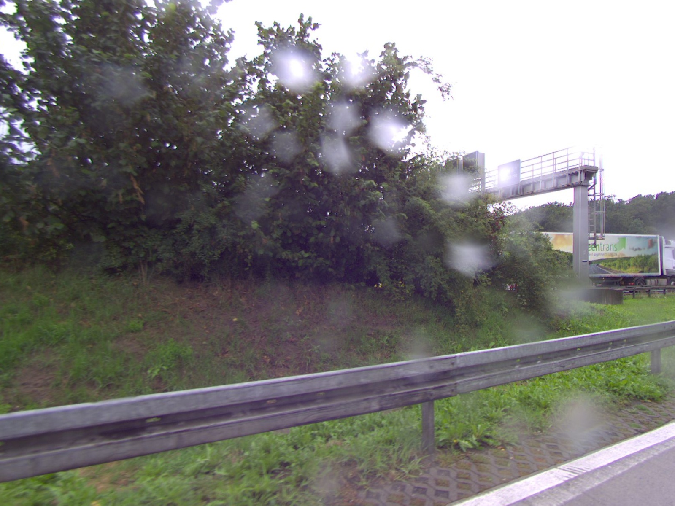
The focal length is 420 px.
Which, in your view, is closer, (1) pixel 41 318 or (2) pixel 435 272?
(1) pixel 41 318

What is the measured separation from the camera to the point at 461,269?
699 centimetres

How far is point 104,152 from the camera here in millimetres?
6074

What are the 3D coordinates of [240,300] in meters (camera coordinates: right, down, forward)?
(-1.46, 0.69, 6.35)

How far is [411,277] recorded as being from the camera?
920 centimetres

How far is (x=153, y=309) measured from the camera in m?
5.74

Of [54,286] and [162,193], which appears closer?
[54,286]

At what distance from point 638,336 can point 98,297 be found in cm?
682

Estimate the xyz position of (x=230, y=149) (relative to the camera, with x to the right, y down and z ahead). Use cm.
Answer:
(-168, -159, 668)

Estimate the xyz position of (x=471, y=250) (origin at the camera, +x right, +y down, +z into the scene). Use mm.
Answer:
(2864, -53, 8781)

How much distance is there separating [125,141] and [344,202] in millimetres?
3286

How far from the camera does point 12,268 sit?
5812 millimetres

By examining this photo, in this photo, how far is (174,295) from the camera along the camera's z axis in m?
6.12

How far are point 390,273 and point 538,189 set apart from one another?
619 inches

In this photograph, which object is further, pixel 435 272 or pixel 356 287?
pixel 356 287

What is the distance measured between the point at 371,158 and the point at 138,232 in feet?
13.2

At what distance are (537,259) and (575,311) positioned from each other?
1.92m

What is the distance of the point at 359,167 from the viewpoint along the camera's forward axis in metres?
7.61

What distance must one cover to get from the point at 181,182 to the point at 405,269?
4067 millimetres

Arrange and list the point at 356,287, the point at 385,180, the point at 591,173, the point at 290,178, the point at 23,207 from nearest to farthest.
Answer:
the point at 23,207 < the point at 290,178 < the point at 385,180 < the point at 356,287 < the point at 591,173

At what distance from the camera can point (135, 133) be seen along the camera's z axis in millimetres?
5815

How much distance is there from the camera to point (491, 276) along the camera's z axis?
937cm

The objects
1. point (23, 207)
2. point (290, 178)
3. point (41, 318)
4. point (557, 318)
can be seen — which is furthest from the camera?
point (557, 318)
